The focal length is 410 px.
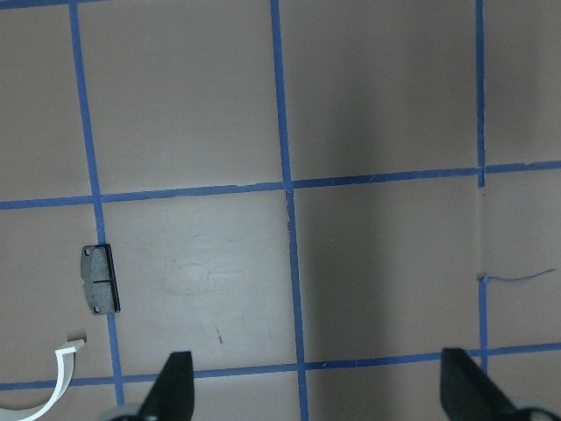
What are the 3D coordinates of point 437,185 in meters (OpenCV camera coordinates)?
(0.194, -0.033, 0.508)

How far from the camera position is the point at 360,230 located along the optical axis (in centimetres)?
51.3

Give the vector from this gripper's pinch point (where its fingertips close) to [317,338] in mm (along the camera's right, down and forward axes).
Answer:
(33, 106, 368)

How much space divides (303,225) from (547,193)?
1.018 feet

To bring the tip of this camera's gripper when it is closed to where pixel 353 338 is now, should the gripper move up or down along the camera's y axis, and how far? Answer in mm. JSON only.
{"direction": "down", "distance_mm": 108}

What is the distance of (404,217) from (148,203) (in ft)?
1.052

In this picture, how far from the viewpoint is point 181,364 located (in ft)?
0.440

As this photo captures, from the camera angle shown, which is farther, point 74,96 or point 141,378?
point 141,378

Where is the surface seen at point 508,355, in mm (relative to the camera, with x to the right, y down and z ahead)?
(298, 189, 535)

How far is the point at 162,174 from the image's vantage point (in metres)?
0.502

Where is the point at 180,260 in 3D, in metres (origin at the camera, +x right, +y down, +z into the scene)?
(-0.130, 0.062, 0.514)

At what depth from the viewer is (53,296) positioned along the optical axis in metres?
0.517

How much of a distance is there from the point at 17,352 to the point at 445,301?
1.829 feet

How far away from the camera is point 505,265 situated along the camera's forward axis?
0.521 metres

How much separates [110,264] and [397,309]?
370 millimetres

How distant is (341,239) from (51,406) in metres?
0.439

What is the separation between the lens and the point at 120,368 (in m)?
0.529

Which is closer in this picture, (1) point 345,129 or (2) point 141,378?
(1) point 345,129

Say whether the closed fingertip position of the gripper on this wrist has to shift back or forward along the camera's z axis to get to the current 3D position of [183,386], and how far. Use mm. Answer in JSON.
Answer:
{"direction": "back", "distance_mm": 28}

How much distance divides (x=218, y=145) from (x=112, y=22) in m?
0.189

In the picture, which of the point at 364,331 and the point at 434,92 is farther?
the point at 364,331

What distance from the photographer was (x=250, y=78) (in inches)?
19.30

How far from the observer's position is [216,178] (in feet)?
1.651

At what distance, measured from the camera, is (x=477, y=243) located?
0.517 meters

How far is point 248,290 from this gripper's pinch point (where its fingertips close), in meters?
0.366
